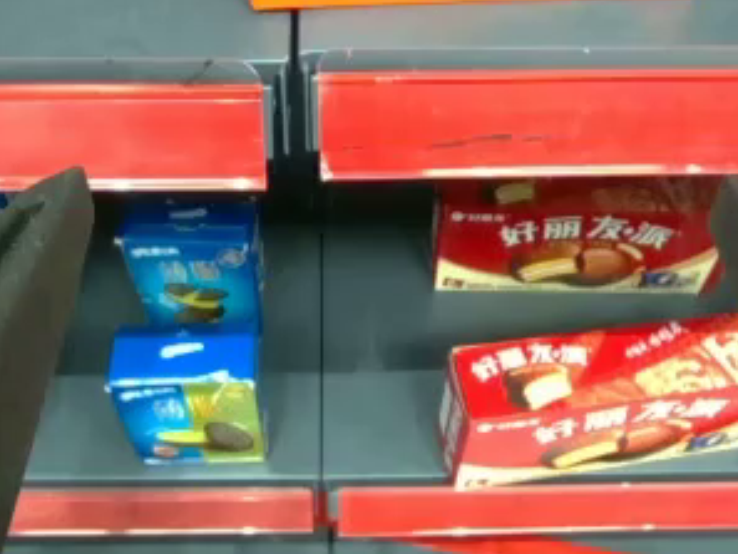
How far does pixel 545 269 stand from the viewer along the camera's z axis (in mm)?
676

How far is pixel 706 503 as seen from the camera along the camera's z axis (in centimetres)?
61.0

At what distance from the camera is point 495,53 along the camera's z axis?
0.283 m

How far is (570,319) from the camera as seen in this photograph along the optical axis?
67.9 cm

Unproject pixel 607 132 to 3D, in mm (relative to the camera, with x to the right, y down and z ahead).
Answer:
(87, -53, 296)

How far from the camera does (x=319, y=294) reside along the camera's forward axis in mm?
691

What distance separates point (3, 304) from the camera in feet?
0.298

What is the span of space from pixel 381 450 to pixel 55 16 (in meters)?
0.412

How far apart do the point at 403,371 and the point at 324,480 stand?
10.7cm

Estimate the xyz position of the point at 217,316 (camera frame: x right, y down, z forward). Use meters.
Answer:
(-0.116, 0.030, 0.624)

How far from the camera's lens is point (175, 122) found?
0.287m

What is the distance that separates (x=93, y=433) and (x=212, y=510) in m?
0.104

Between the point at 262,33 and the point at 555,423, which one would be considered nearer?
the point at 262,33

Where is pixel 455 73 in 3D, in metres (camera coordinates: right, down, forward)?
(0.031, -0.072, 0.283)

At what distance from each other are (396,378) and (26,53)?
42.3cm

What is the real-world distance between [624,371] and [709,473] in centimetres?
12.6

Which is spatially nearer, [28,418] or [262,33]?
[28,418]

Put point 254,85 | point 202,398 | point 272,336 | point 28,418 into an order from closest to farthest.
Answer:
1. point 28,418
2. point 254,85
3. point 202,398
4. point 272,336

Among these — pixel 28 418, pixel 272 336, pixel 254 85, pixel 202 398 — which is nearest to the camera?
pixel 28 418

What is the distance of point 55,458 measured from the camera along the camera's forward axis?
59.0 cm

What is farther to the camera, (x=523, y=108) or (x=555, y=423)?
(x=555, y=423)

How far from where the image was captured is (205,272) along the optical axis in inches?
23.11

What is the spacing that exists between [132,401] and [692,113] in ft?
1.243
